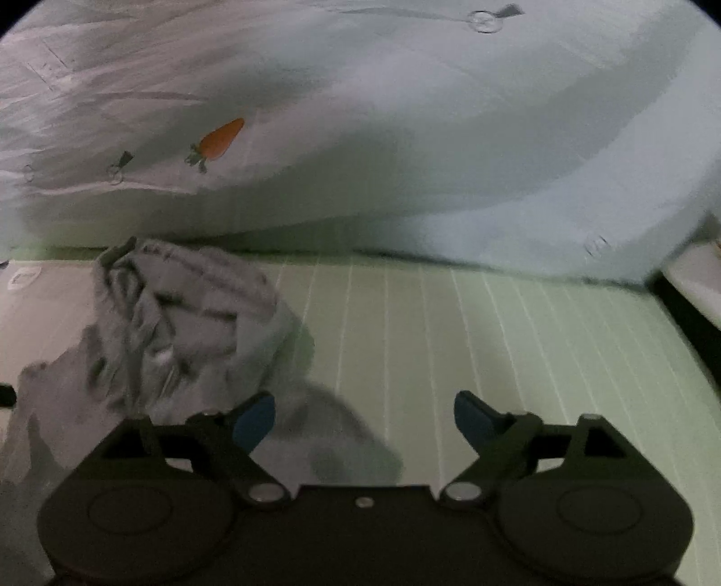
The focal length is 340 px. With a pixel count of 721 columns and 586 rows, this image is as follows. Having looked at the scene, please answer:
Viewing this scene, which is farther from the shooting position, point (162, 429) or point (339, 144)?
point (339, 144)

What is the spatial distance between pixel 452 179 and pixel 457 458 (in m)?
0.255

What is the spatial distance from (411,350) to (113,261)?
0.335 metres

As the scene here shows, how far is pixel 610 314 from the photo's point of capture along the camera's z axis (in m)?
0.344

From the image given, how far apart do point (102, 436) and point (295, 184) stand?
28.1 centimetres

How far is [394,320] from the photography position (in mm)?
312

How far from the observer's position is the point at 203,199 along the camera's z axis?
0.310 metres

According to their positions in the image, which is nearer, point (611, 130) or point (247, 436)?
point (247, 436)

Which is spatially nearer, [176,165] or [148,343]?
[148,343]

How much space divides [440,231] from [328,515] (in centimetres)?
35.3

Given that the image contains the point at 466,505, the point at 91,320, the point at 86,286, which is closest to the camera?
the point at 466,505

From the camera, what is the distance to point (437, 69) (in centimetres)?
22.7

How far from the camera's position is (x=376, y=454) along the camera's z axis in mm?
197

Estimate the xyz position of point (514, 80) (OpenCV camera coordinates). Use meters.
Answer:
(0.131, -0.203, 0.225)

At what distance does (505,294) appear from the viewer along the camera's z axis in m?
0.356

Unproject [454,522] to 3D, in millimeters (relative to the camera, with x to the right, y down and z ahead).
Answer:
(15, 35, 47)

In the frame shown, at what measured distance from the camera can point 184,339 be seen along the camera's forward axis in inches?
10.22

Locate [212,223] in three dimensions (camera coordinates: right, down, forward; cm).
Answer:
(-17.2, -9.6, 33.7)

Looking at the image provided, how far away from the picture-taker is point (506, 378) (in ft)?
0.875

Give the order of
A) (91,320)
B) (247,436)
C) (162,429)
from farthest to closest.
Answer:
(91,320), (247,436), (162,429)

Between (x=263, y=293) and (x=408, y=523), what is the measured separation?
270mm

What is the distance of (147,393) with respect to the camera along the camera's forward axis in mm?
213

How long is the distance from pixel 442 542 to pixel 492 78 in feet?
1.036
